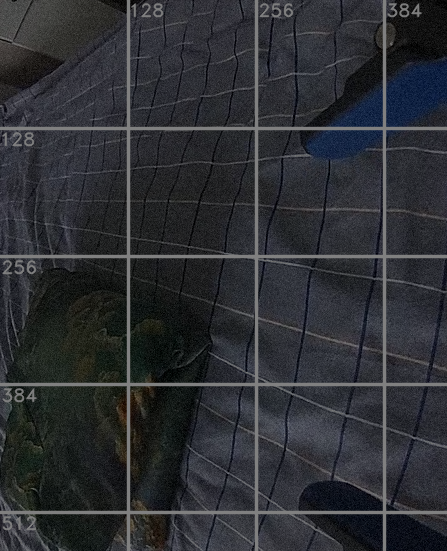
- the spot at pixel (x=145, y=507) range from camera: 342 mm
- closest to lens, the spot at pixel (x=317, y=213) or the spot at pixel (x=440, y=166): The spot at pixel (x=440, y=166)
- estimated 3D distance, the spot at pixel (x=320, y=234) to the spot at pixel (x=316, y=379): 111 mm
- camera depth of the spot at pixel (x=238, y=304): 345 mm
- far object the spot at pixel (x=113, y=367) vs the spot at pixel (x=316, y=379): The spot at pixel (x=113, y=367)
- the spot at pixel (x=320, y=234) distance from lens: 306 mm
